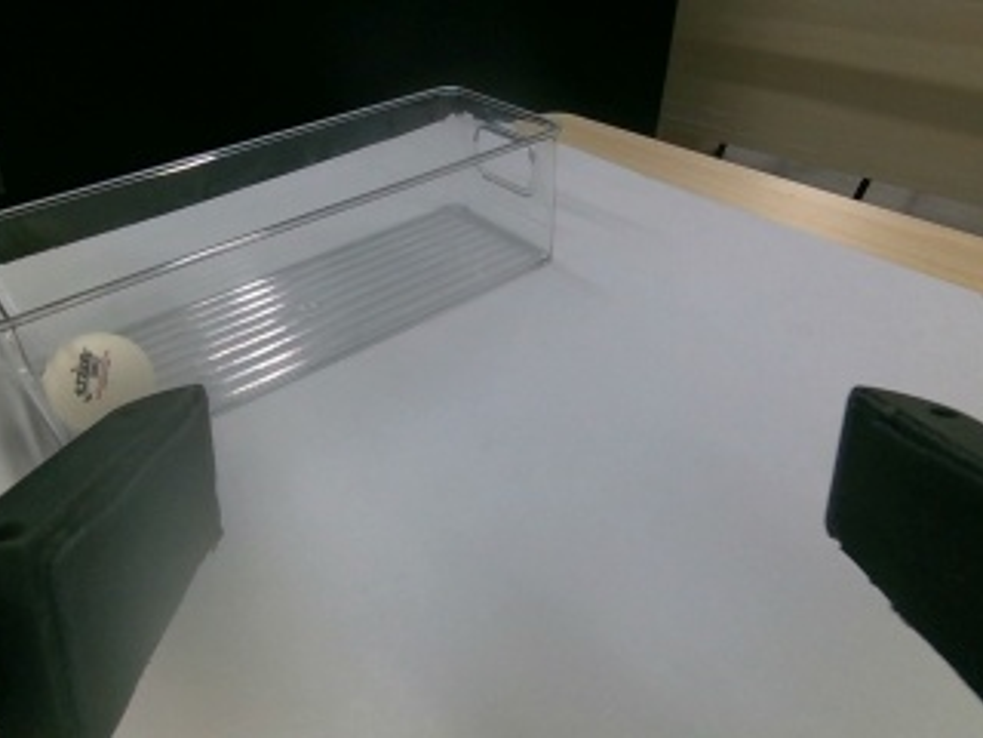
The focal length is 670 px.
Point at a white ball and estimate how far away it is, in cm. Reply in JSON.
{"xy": [96, 376], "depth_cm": 24.7}
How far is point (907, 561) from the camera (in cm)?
7.7
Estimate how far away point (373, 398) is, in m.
0.29
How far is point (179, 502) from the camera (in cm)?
7.2
